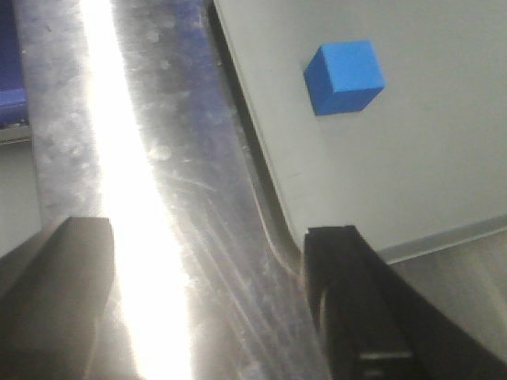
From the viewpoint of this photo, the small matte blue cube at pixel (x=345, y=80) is 0.285 m away.
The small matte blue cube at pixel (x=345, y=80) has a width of 0.047 m.
